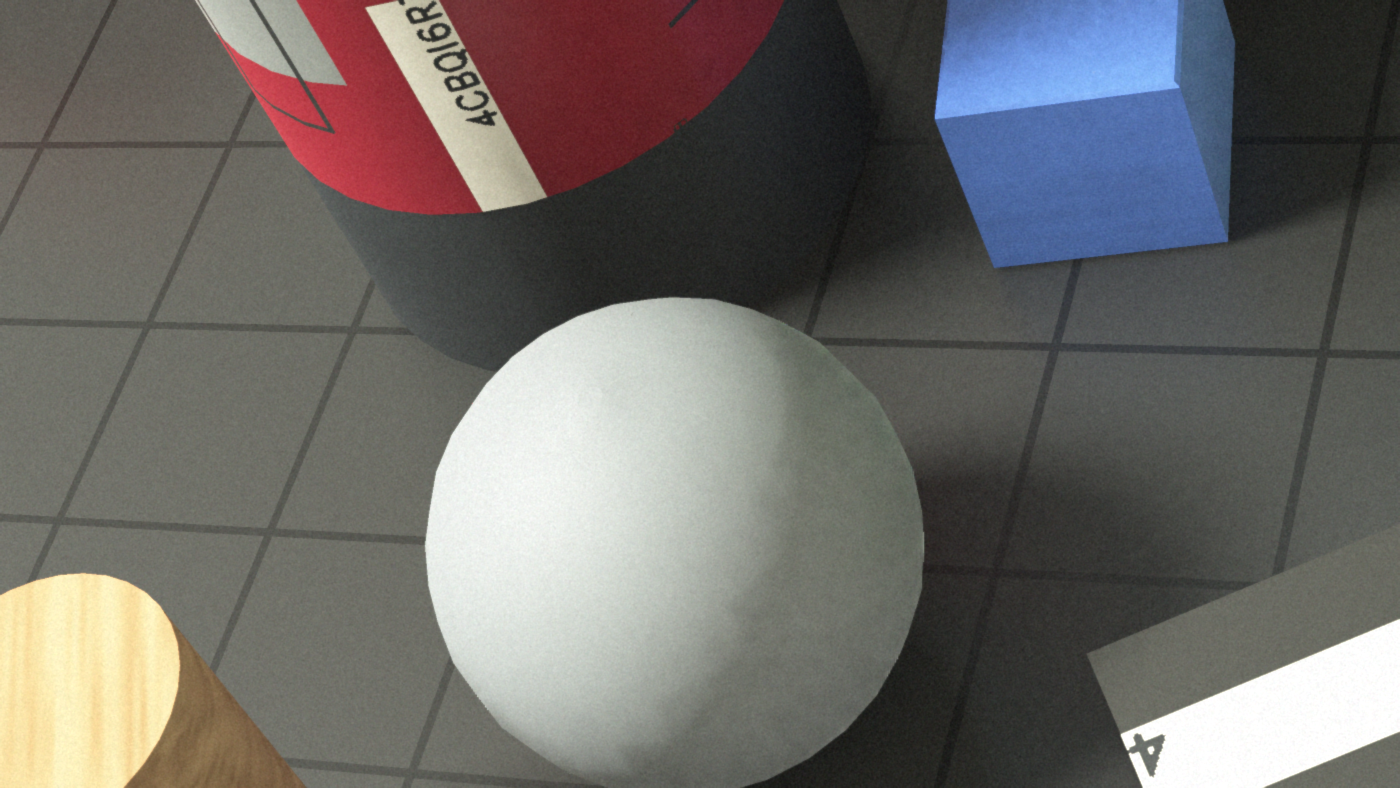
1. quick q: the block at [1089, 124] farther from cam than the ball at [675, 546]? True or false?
true
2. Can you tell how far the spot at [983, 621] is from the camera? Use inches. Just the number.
17.6
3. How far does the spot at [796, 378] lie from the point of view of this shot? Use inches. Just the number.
16.2
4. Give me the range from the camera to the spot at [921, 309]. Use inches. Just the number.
19.1
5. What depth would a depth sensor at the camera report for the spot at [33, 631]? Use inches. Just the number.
16.0
